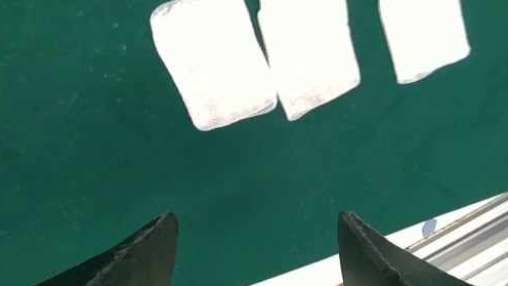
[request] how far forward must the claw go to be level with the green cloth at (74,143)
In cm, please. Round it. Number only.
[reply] 6
